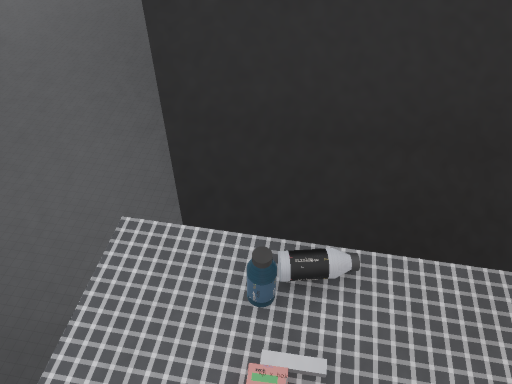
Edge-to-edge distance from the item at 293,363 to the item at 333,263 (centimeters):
11
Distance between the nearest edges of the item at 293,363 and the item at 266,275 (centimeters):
7
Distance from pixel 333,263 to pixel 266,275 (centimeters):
13
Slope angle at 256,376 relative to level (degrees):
0
